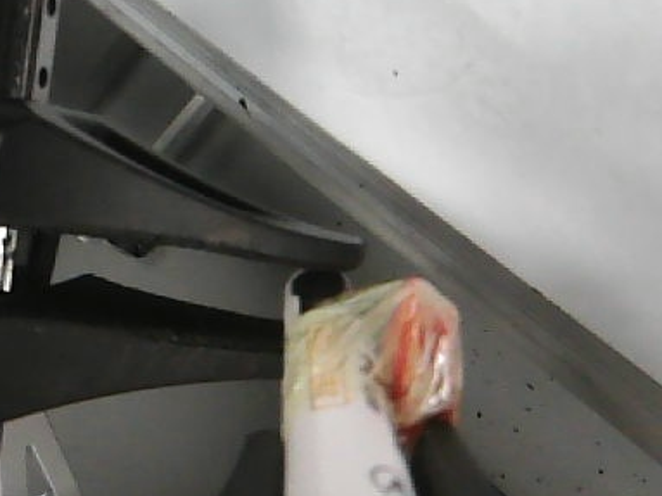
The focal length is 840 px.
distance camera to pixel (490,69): 22 cm.
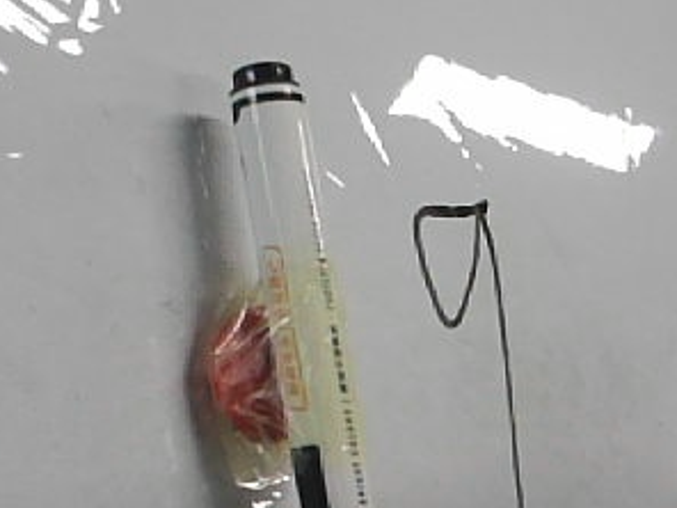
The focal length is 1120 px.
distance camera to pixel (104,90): 24 cm.
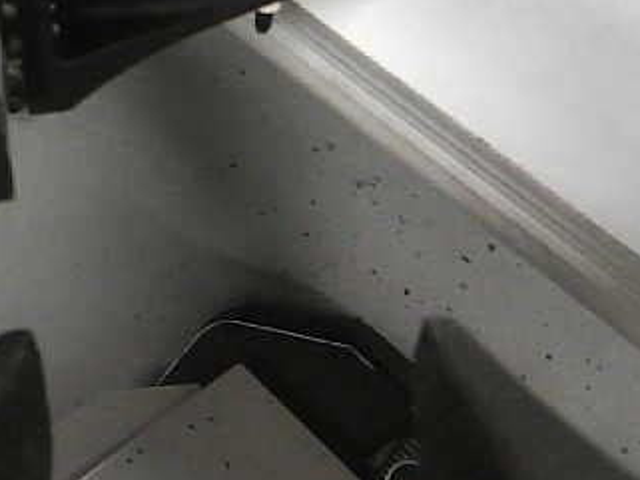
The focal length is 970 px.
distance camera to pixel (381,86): 26 cm.
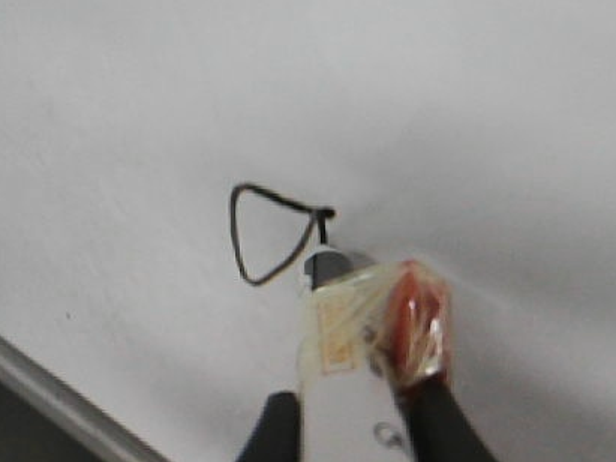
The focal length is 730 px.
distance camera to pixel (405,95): 18 cm.
